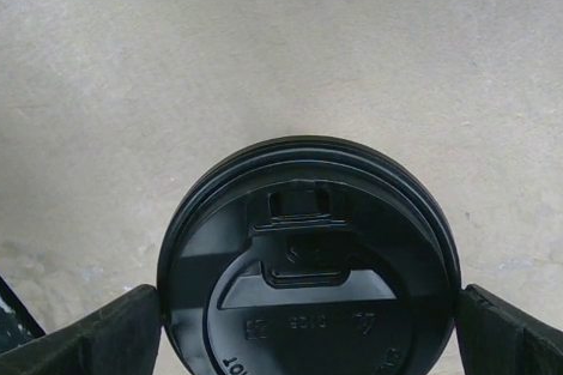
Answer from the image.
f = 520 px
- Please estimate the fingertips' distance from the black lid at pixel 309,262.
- ~0.5 in.
